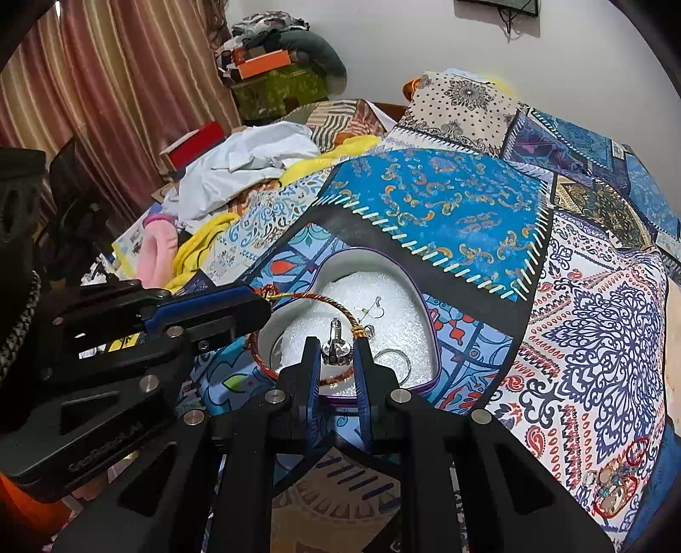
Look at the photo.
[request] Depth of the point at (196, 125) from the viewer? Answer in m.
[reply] 1.298 m
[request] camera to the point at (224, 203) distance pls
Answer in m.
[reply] 0.581 m
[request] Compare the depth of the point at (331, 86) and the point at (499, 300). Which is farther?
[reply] the point at (331, 86)
